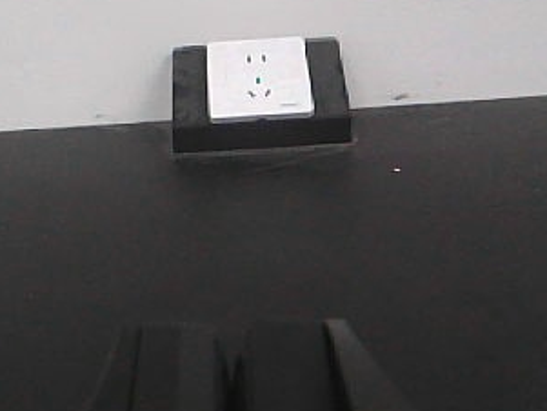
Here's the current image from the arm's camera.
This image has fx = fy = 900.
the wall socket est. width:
0.084 m.
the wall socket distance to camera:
0.741 m.
